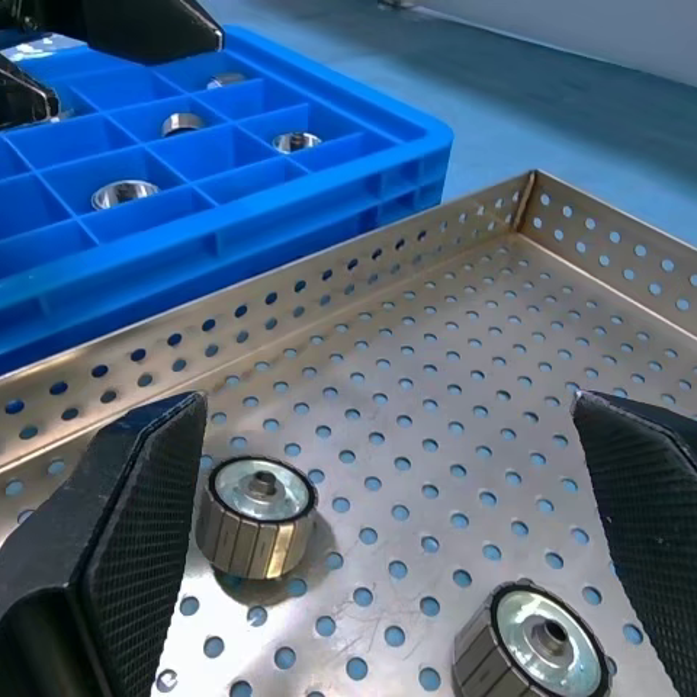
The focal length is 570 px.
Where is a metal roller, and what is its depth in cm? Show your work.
Position in the image: (254, 523)
Edge pixels: (247, 576), (265, 459)
Apparent size = sqrt((265 - 247)^2 + (576 - 459)^2) = 118 px
Physical size ≈ 3.6 cm
Distance from the camera = focal length * physical size / apparent size = 570 * 3.6 / 118 = 17.4 cm
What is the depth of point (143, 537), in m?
0.069
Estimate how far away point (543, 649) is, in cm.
14.3
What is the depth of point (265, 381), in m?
0.239
